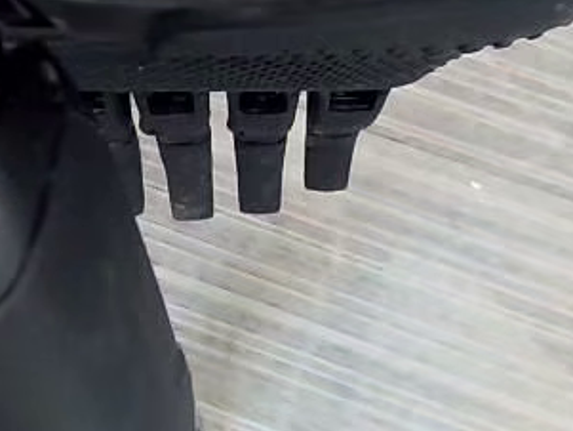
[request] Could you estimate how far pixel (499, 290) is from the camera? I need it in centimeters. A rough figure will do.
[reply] Pixel (499, 290) is at a depth of 66 cm.
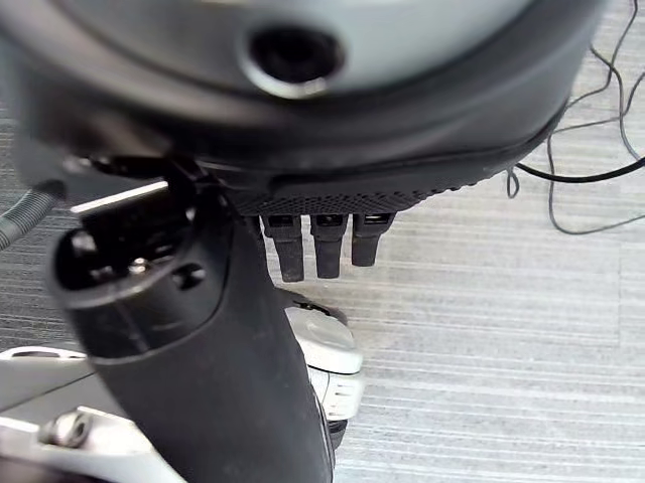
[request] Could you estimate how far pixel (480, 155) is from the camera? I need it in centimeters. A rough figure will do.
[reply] Pixel (480, 155) is at a depth of 7 cm.
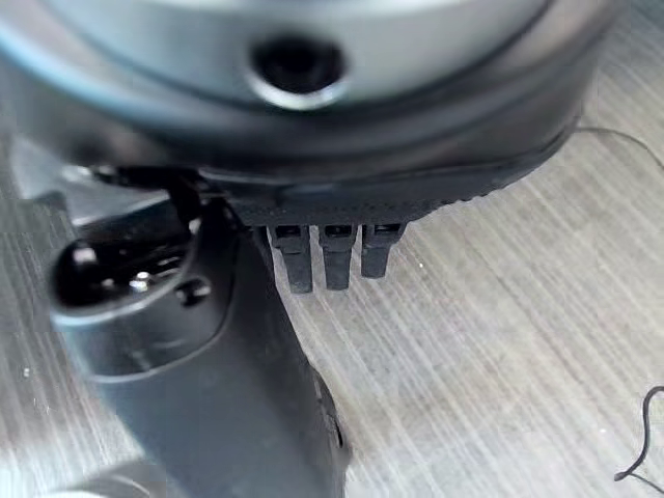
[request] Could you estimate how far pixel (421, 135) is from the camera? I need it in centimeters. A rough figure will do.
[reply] Pixel (421, 135) is at a depth of 6 cm.
